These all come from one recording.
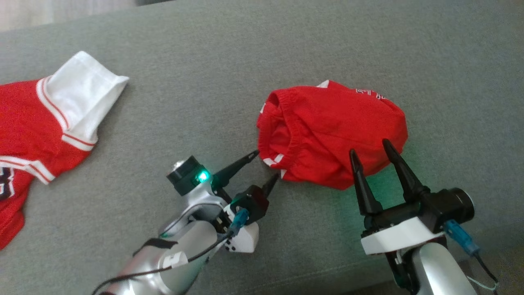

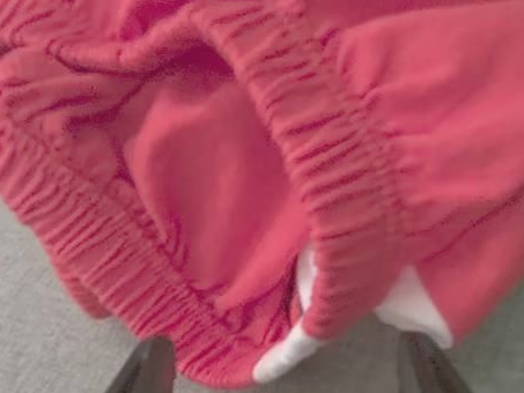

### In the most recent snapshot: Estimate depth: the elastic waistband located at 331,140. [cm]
10.7 centimetres

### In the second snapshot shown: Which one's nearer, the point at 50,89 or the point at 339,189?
The point at 339,189

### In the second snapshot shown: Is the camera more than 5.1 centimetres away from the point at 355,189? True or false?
True

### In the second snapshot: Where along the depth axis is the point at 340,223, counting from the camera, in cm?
10.2 centimetres

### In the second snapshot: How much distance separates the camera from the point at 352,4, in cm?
12.1 centimetres

